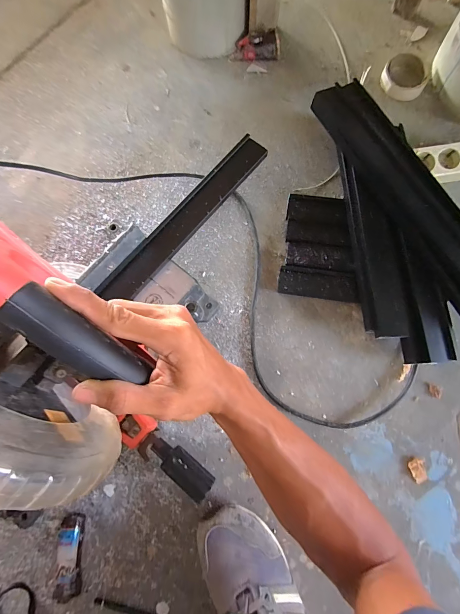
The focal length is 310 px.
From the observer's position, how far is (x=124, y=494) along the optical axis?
473mm

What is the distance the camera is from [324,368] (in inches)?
20.06

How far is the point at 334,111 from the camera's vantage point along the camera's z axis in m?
0.529

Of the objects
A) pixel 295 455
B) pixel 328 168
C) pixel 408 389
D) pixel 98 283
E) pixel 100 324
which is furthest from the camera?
pixel 328 168

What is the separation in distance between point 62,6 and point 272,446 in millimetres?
977

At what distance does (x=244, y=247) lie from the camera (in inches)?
22.15

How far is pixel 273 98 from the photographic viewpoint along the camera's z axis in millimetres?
627

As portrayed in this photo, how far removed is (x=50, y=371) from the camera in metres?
0.304

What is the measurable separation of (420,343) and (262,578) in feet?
1.266

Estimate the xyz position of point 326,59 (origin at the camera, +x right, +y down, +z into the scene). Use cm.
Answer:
(20.1, -51.5, 64.2)

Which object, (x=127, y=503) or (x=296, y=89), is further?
(x=296, y=89)

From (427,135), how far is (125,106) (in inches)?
23.70

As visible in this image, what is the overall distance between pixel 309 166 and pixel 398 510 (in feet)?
1.961

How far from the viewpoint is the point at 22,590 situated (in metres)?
0.451

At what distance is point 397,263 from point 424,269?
40mm

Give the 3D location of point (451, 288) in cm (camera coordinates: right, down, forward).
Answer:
(33.3, -2.8, 46.3)

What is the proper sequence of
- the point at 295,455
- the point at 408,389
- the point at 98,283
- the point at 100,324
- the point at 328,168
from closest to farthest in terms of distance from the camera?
1. the point at 100,324
2. the point at 295,455
3. the point at 98,283
4. the point at 408,389
5. the point at 328,168

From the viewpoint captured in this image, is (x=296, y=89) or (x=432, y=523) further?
(x=296, y=89)

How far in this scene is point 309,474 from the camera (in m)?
0.277

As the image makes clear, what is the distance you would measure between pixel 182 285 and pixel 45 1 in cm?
75.5

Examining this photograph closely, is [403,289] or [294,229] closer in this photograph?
[403,289]

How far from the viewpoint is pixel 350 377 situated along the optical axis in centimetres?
50.5

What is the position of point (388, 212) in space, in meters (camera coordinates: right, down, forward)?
(0.258, -0.154, 0.501)
